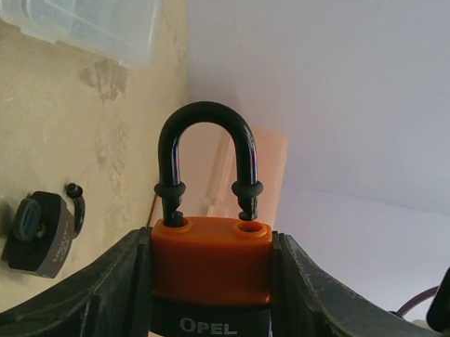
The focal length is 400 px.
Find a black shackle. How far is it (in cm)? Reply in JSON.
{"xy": [200, 112], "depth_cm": 12.5}
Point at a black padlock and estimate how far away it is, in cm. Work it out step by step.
Position in the image: (46, 228)
Endpoints: (31, 273), (57, 194)
Apparent size = √((57 − 31)² + (273 − 194)²) = 83 px
Real size ≈ 5.7 cm
Distance from the camera = focal length × real size / apparent size = 400 × 5.7 / 83 = 27.5 cm
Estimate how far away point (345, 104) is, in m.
0.764
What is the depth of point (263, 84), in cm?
76.1
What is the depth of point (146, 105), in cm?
53.7
